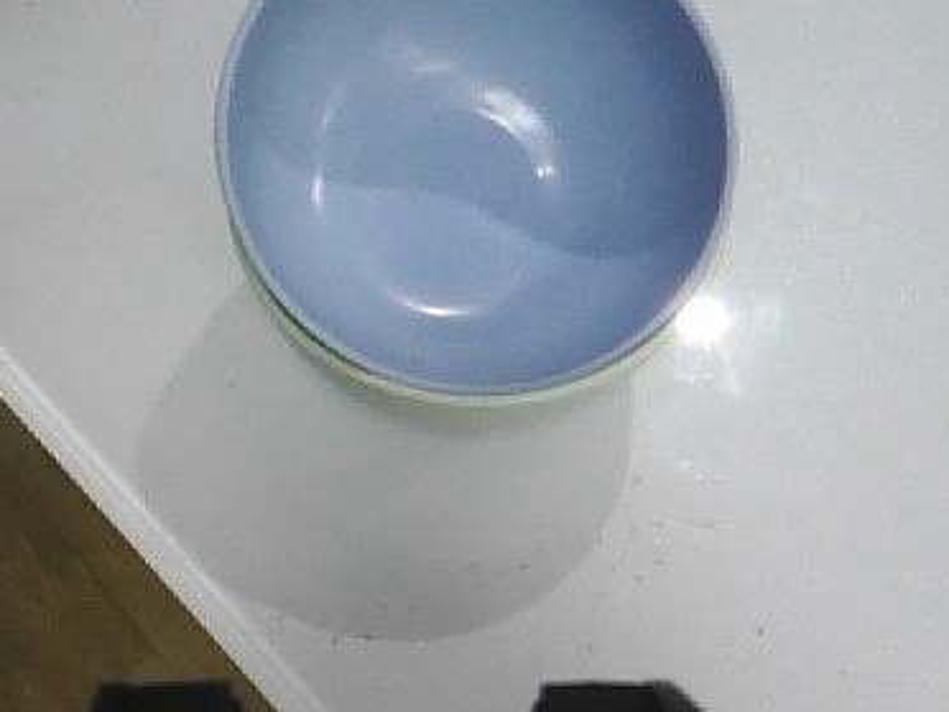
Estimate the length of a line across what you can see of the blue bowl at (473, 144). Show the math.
Physical size ≈ 13.3 cm
Opposite edges: (218, 144), (728, 144)
Size in the image = 728 - 218 = 510 px
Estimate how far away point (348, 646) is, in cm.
34.7
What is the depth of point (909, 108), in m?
0.42
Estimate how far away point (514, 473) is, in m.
0.37
